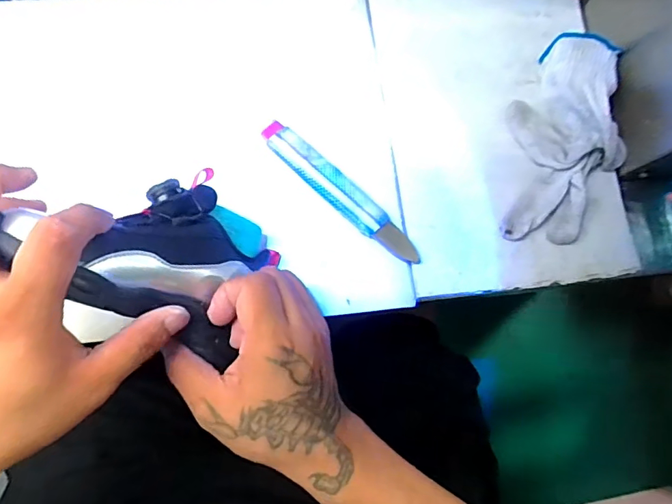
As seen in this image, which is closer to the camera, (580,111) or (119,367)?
(119,367)

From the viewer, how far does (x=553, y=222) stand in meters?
0.407

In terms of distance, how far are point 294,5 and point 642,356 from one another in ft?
3.997

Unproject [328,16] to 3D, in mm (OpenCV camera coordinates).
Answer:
(-6, -212, 429)

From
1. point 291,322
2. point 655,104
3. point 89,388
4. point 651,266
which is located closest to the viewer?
point 89,388

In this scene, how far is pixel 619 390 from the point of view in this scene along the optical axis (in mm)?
1303

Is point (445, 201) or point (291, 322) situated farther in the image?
point (445, 201)

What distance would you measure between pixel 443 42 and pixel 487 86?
58 mm

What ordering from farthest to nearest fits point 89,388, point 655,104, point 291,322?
point 655,104 > point 291,322 > point 89,388

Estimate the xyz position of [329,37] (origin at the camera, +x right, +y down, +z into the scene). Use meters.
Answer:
(-0.006, -0.192, 0.429)

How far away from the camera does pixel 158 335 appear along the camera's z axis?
28.4 cm

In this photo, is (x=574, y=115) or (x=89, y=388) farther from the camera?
(x=574, y=115)

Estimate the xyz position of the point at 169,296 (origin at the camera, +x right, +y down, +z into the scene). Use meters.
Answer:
(-0.104, 0.028, 0.298)

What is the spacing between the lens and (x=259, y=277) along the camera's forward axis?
0.300 metres

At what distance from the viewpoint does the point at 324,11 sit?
1.406 feet

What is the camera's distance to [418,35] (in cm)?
43.5

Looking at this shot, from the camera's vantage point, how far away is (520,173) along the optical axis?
1.359ft

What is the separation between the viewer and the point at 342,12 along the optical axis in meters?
0.430

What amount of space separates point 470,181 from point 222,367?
0.831 ft

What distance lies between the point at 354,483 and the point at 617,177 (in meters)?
0.341

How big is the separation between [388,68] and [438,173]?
10.6cm

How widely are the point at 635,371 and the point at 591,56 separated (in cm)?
112.2

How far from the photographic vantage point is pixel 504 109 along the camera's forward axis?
0.419m
